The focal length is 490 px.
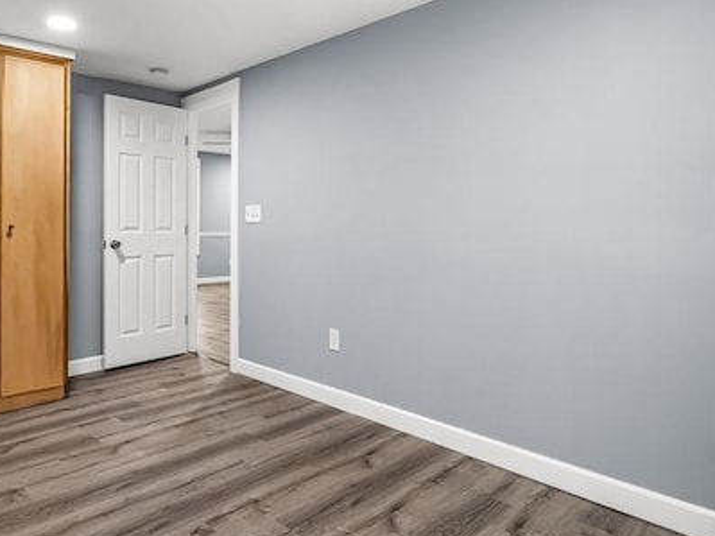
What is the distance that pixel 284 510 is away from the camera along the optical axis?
208cm

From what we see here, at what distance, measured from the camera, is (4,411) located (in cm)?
291

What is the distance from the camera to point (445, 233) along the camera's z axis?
2.73 metres

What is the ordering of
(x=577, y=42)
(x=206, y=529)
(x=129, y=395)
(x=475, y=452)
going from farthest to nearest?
(x=129, y=395) > (x=475, y=452) > (x=577, y=42) > (x=206, y=529)

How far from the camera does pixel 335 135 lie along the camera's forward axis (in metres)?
3.19

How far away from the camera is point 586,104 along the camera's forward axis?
226 cm

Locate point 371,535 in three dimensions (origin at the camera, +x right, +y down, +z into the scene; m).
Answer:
(0.04, 1.01, 1.96)

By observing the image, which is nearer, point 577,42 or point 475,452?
point 577,42

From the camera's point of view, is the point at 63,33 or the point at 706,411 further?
the point at 63,33

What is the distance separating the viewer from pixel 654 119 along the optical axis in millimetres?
2106

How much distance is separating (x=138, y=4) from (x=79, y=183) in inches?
67.5

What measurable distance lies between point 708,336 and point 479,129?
4.21ft

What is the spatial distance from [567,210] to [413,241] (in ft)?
2.68

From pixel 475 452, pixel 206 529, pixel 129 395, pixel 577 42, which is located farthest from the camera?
pixel 129 395

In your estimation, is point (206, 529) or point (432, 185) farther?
point (432, 185)

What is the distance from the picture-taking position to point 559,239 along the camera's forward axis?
7.79 ft

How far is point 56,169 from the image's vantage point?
303 cm

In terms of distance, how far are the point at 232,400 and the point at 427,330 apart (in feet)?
4.68

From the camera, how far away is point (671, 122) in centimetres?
208

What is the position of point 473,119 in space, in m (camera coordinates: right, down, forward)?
(0.58, -0.77, 2.59)

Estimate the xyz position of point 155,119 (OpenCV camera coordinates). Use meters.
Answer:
(-1.75, -1.28, 3.95)

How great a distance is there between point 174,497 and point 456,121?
2.27 meters

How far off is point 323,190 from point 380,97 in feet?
2.35
